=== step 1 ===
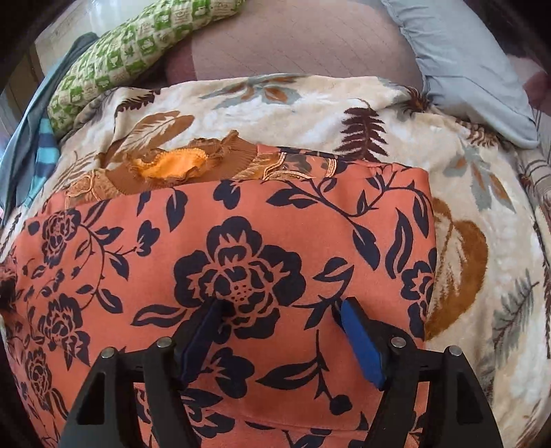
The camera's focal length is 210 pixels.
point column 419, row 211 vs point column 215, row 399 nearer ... point column 215, row 399
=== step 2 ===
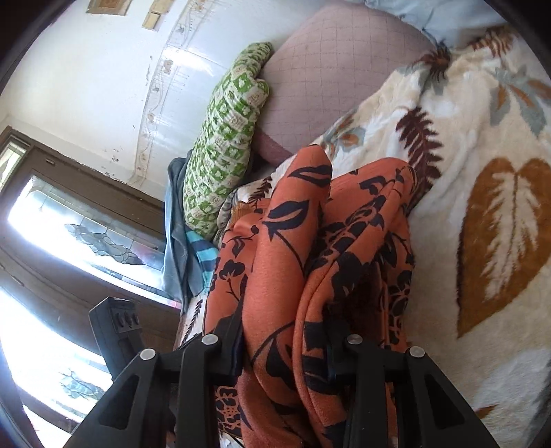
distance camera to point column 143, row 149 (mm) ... 921
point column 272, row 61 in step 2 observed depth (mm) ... 373
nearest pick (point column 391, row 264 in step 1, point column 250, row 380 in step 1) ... point column 250, row 380 in step 1
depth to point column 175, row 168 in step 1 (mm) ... 164
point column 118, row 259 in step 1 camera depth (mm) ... 119
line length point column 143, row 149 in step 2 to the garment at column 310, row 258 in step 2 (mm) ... 1248
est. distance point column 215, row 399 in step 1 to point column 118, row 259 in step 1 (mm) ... 113
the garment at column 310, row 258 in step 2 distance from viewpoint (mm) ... 96
